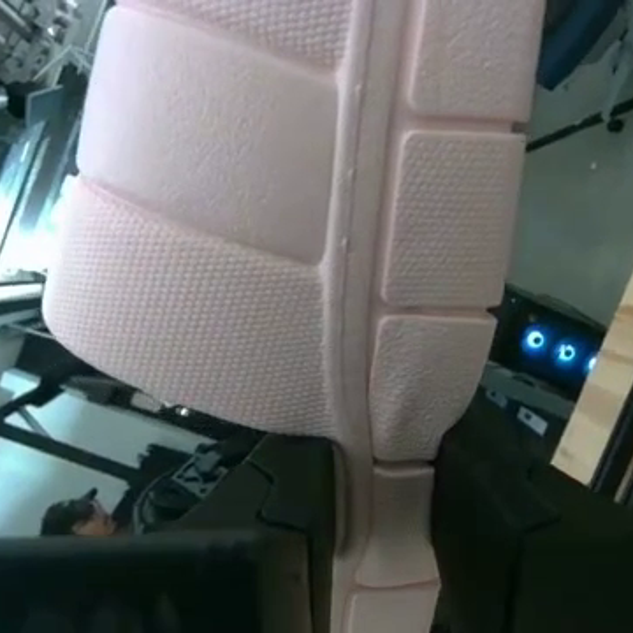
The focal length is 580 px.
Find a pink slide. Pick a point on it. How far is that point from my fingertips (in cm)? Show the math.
Where the fingertips would meet: at (388, 408), depth ≈ 10.9 cm
Pink slide: at (275, 287), depth ≈ 7.9 cm
Forward = object depth − fingertip depth = 7.9 − 10.9 = -3.0 cm
Right of the fingertips ≈ -1.8 cm
Down from the fingertips ≈ -2.2 cm
Distance = √(forward² + right² + down²) = √((-3.0)² + (-1.8)² + (-2.2)²) = 4.1 cm
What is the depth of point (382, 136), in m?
0.075
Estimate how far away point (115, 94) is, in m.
0.077
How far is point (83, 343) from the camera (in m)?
0.082
